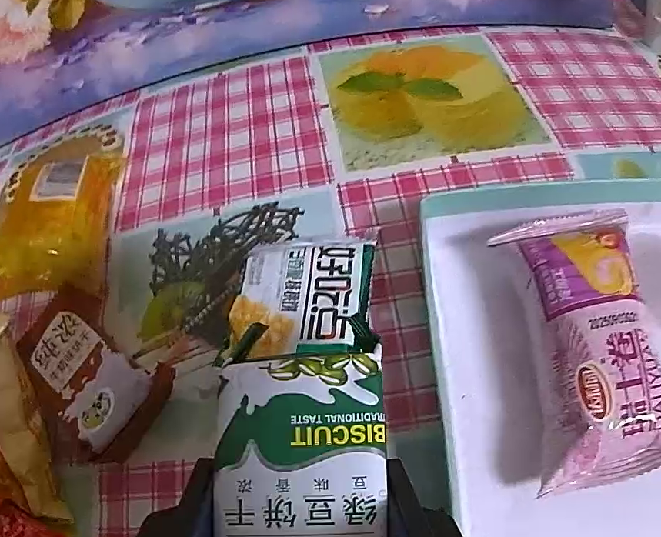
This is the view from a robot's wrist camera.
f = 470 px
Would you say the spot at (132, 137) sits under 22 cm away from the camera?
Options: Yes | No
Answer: No
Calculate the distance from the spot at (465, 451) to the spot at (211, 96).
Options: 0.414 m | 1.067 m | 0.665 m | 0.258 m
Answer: 0.258 m
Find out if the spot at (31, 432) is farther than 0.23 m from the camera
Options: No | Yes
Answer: No
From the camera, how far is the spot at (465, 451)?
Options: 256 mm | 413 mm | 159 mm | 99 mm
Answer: 159 mm
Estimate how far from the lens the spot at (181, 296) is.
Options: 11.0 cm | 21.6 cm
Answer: 21.6 cm
